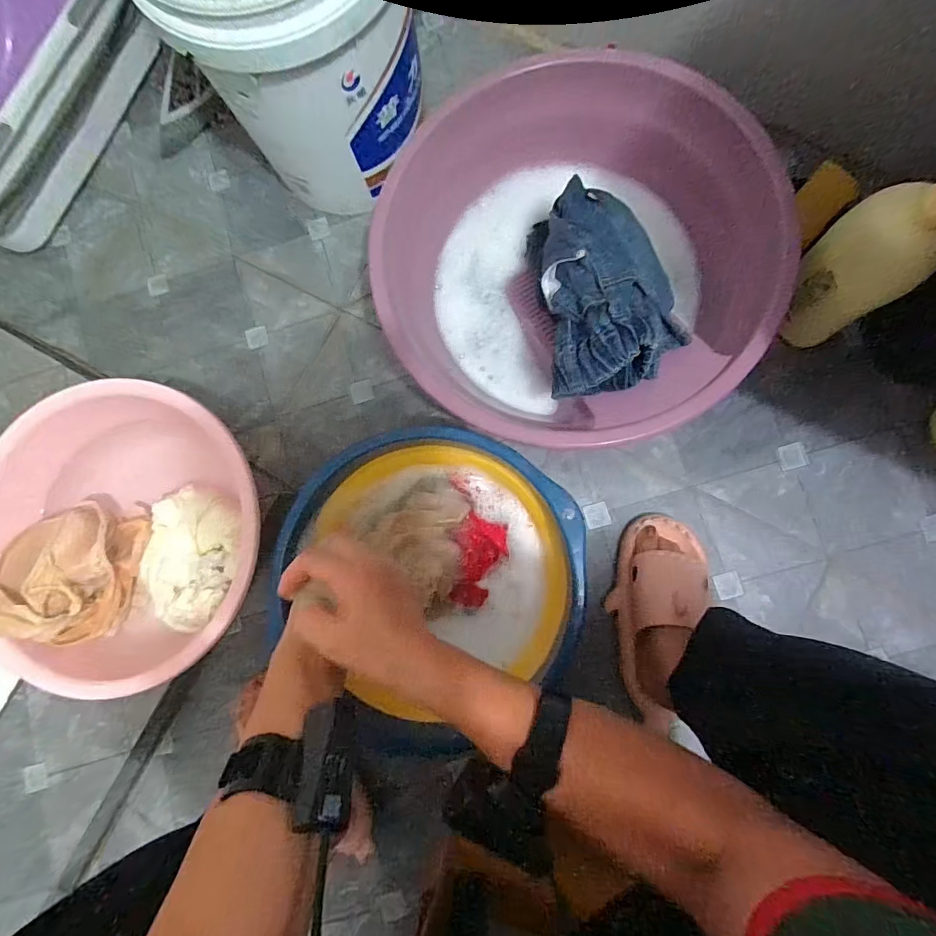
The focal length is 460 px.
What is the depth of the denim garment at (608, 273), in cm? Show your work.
Edge pixels: (575, 173), (617, 390)
True size: about 24.9 cm
Size in pixels = sqrt((617 - 575)^2 + (390 - 173)^2) = 221 px
Distance = focal length * true size / size in pixels = 460 * 24.9 / 221 = 51.8 cm
